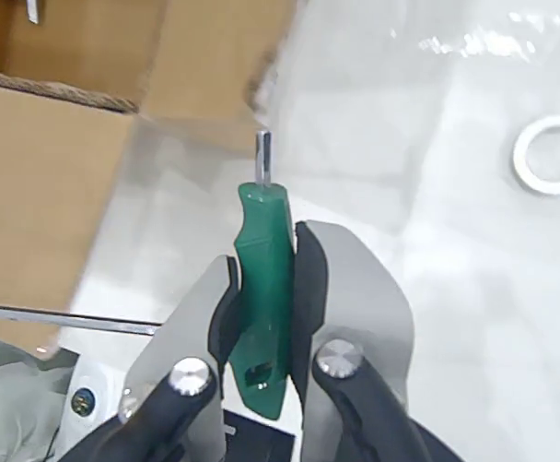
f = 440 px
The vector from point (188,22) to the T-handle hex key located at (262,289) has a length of 149 millimeters.
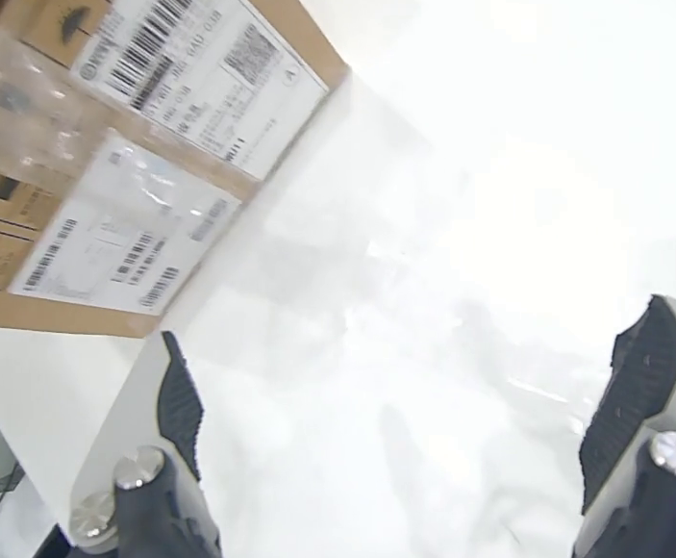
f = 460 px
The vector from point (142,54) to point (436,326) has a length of 175 millimeters.
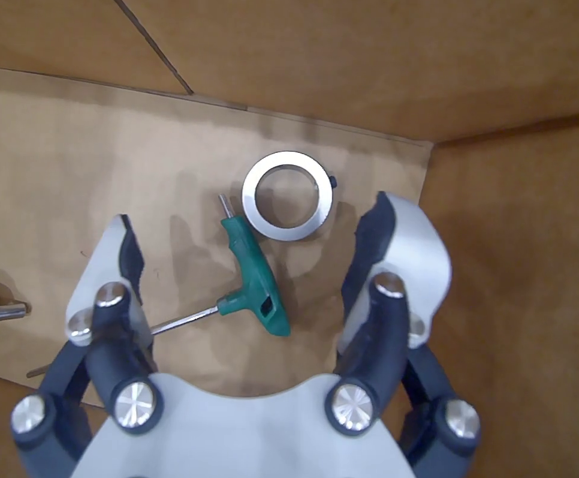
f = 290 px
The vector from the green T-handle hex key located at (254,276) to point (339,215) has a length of 63 millimeters.
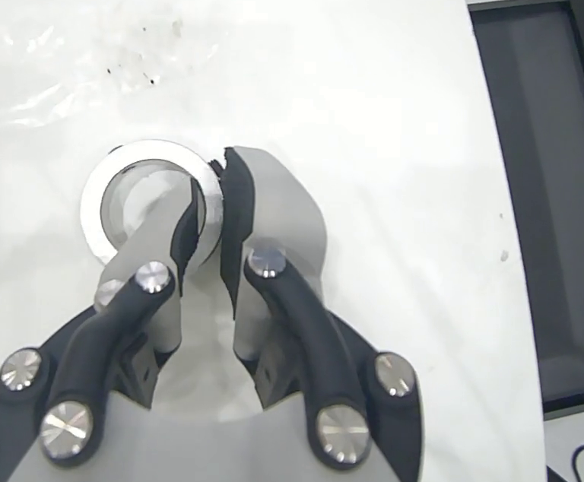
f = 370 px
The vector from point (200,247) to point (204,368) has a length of 46 millimeters.
